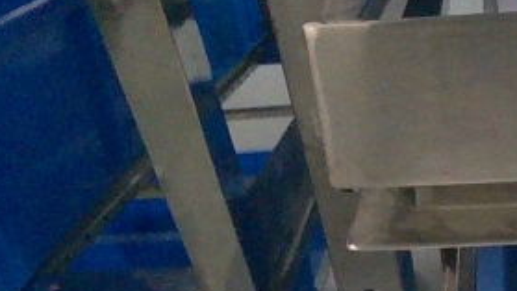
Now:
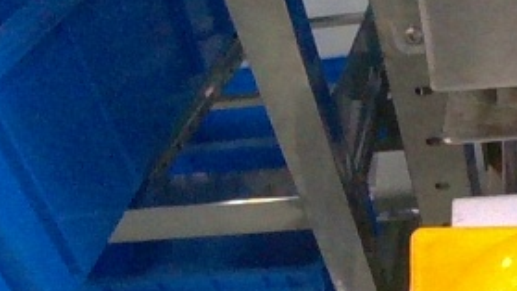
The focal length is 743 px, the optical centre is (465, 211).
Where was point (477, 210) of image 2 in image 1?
out of view
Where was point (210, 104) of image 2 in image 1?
[134, 194]
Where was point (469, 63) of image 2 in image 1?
[375, 156]
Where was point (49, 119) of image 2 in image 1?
out of view
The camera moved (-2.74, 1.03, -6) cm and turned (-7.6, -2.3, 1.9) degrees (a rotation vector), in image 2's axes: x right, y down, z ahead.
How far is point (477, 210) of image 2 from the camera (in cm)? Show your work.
Same point in image 1: out of view, so can't triangulate
Estimated depth ≈ 45.9 cm
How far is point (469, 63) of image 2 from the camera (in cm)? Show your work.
Same point in image 1: (375, 156)
Lens distortion: small
Corrected for the turn = (375, 156) rotated by (7.6, 2.3, -1.9) degrees = (400, 58)
Parallax in x = 400 − 469 = -69 px
Pixels from centre = 400 − 465 = -65 px
Depth = (focal length × move right − pixels from centre × move ahead) / parallax = (743 × (-2.74) − (-65) × (-6)) / (-69) = (-2035.82 − 390) / (-69) = -2425.82 / (-69) = 35.2 cm
